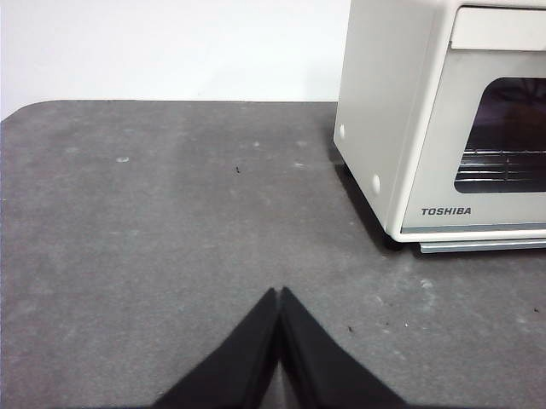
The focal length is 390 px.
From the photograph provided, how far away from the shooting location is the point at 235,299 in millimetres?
295

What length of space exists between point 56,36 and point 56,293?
524 millimetres

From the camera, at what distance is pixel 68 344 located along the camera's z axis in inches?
10.05

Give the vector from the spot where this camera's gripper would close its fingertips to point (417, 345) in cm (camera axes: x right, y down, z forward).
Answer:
(9.3, 6.6, 14.3)

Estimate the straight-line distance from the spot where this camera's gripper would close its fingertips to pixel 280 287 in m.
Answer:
0.188

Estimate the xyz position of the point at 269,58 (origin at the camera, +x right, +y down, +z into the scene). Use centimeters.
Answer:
(-1.9, -26.3, 69.5)

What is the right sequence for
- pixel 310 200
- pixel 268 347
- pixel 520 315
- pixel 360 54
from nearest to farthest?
1. pixel 268 347
2. pixel 520 315
3. pixel 360 54
4. pixel 310 200

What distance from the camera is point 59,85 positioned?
0.677m

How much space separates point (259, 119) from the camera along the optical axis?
25.48 inches

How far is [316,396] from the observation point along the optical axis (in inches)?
2.63

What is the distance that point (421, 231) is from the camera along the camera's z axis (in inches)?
12.66

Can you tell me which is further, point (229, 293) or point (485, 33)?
point (229, 293)

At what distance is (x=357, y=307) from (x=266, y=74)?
0.529 m

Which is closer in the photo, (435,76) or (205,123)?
(435,76)

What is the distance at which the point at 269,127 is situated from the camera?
61.7cm

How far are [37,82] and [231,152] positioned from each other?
0.403 metres

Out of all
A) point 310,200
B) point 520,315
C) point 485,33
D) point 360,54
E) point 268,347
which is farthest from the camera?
point 310,200

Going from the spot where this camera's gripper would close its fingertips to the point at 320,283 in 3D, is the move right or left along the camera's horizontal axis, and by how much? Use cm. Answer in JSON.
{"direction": "right", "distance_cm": 3.2}

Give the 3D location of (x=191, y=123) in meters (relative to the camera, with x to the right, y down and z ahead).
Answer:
(-0.140, -0.131, 0.619)

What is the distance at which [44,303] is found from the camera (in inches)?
11.20

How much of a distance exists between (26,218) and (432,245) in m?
0.378

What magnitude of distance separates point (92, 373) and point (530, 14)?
13.53 inches

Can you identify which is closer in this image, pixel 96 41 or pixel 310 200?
pixel 310 200

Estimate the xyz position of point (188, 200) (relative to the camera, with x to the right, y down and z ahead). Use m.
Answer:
(-0.098, -0.005, 0.417)

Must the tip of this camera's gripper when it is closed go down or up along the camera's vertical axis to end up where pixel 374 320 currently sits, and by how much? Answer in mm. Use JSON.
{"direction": "down", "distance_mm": 55}

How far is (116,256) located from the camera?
33.3cm

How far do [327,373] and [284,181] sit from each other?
0.397 m
